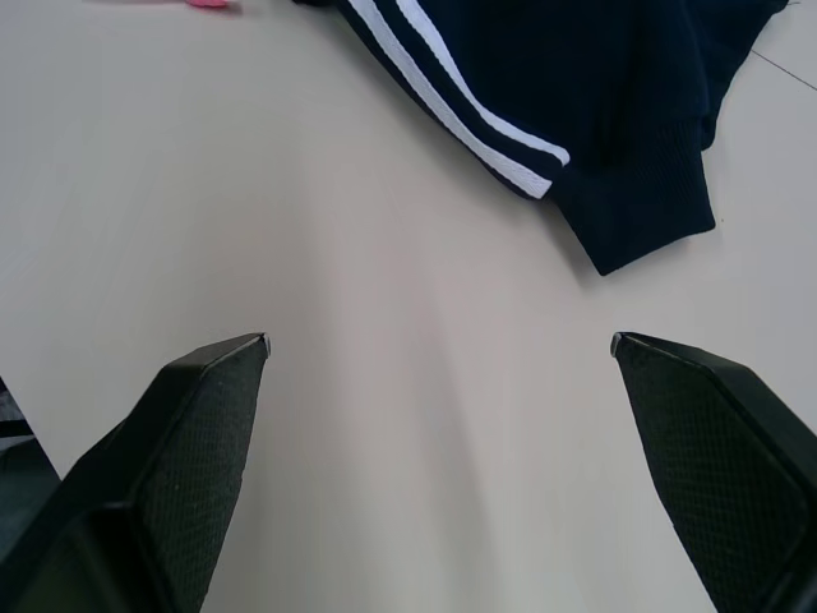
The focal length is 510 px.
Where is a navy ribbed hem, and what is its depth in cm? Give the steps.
Position in the image: (628, 210)
Edge pixels: (571, 227), (703, 172)
Span in the image = √((703 - 571)² + (227 - 172)²) = 143 px
True span ≈ 5.6 cm
Distance from the camera = focal length · true span / span in the image = 510 · 5.6 / 143 = 20.0 cm
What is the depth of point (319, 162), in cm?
24.3
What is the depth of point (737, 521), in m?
0.065
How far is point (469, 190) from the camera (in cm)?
23.7
